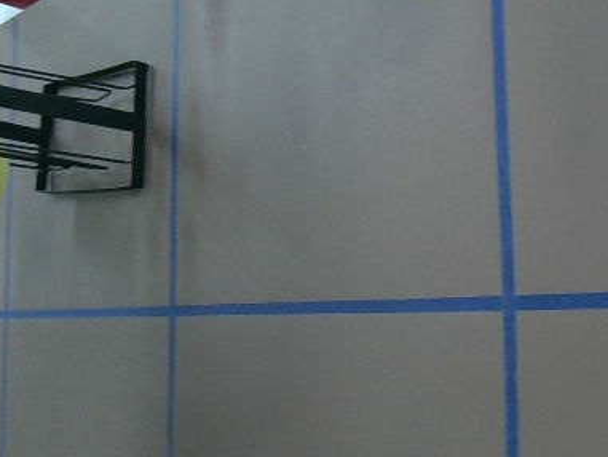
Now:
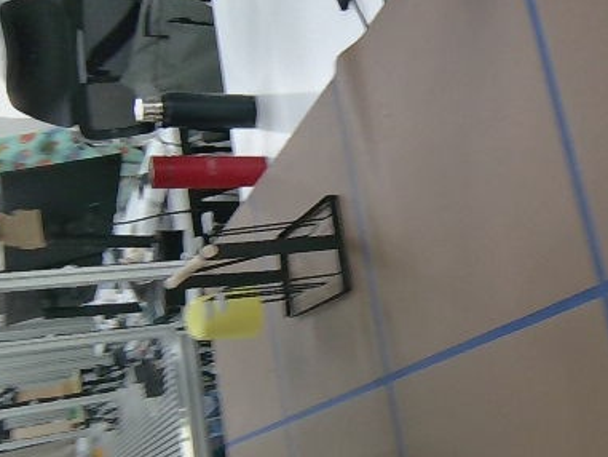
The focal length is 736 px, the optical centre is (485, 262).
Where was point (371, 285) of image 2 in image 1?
[173, 191]
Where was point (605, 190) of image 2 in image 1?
[542, 191]
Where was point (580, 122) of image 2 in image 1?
[530, 98]
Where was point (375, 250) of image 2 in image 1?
[192, 152]
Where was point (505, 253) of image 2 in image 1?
[381, 217]
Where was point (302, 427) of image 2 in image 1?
[29, 330]
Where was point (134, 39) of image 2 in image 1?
out of view
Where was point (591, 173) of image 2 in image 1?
[528, 164]
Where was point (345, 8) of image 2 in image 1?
out of view
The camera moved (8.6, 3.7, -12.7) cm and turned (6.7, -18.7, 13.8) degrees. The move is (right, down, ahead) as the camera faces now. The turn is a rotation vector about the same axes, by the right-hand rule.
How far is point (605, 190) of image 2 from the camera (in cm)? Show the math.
Same point in image 1: (542, 191)
Lens distortion: small
With the camera's turn undone = (542, 191) rotated by (-6.7, 18.7, -13.8) degrees = (786, 232)
Disparity in x = 786 − 605 = 181 px
Pixels from centre = 786 − 485 = 301 px
Depth = (focal length × move right − pixels from centre × move ahead) / disparity = (736 × 8.6 − 301 × (-12.7)) / 181 = (6329.6 − (-3822.7)) / 181 = 10152.3 / 181 = 56.1 cm
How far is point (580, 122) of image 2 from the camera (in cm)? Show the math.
Same point in image 1: (530, 98)
Lens distortion: small
With the camera's turn undone = (530, 98) rotated by (-6.7, 18.7, -13.8) degrees = (746, 142)
Disparity in x = 746 − 580 = 166 px
Pixels from centre = 746 − 485 = 261 px
Depth = (focal length × move right − pixels from centre × move ahead) / disparity = (736 × 8.6 − 261 × (-12.7)) / 166 = (6329.6 − (-3314.7)) / 166 = 9644.3 / 166 = 58.1 cm
